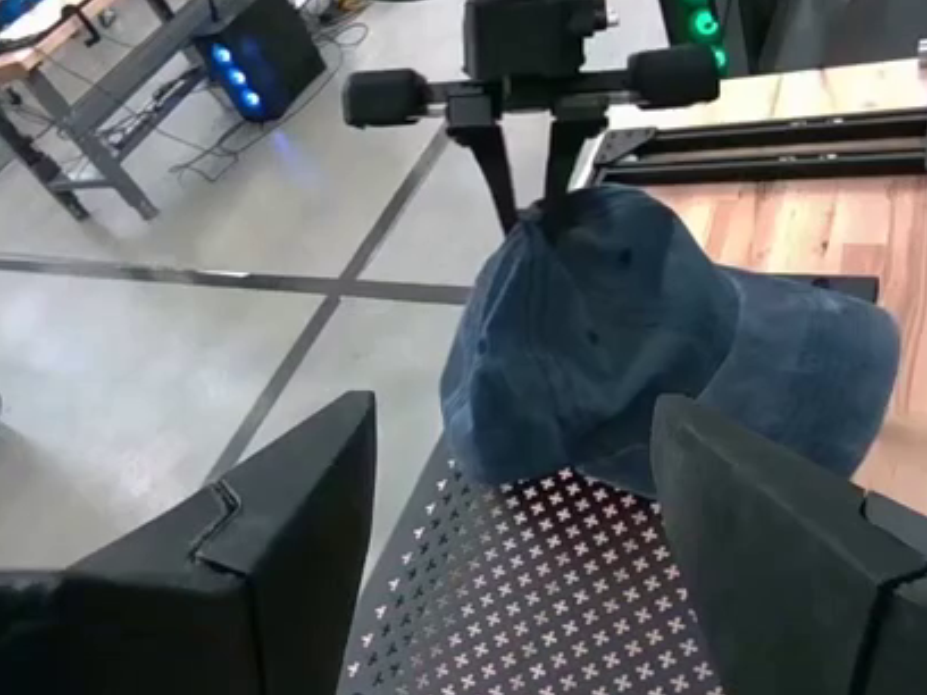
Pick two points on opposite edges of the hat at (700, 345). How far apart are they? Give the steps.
Physical size ≈ 21.8 cm
Opposite edges: (460, 325), (896, 363)
Size in pixels = √((896 - 460)² + (363 - 325)²) = 438 px
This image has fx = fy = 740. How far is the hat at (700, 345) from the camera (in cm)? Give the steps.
Depth = focal length × physical size / size in pixels = 740 × 21.8 / 438 = 36.8 cm
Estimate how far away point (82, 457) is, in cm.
233.7
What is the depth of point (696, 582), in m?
0.092
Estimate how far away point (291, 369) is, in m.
2.222
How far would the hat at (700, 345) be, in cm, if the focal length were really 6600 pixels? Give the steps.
Depth = focal length × physical size / size in pixels = 6600 × 21.8 / 438 = 328.5 cm
